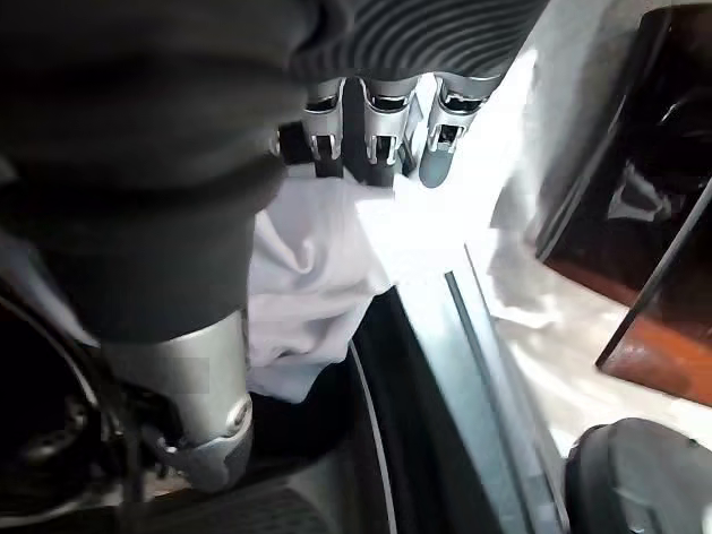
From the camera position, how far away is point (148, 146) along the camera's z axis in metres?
0.049

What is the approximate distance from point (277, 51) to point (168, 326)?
0.174 ft

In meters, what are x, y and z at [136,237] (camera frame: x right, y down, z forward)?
(-0.035, -0.005, 0.056)

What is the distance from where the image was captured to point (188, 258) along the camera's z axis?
0.062 meters

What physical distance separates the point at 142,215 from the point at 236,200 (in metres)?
0.014

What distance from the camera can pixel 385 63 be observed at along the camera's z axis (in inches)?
2.99

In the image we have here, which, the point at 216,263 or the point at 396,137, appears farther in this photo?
the point at 396,137

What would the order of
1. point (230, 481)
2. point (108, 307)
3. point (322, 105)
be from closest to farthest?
point (108, 307), point (230, 481), point (322, 105)

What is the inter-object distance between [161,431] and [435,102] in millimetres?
135

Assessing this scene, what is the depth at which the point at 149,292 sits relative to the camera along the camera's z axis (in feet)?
0.209

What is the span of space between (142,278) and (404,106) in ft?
0.403

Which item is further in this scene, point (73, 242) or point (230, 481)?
point (230, 481)

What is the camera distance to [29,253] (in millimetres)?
81

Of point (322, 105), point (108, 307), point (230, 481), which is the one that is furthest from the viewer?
point (322, 105)

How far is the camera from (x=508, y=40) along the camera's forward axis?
81 mm

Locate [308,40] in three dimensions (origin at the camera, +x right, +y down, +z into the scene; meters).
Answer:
(-0.008, -0.038, 0.063)

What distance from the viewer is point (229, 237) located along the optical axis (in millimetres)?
65

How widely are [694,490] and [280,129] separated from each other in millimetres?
309

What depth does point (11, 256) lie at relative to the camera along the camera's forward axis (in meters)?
0.081

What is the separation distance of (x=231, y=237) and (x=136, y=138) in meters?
0.022

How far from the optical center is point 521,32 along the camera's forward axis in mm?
81

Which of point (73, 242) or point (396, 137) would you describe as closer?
point (73, 242)

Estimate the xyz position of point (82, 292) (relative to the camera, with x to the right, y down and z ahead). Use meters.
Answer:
(-0.050, 0.005, 0.063)
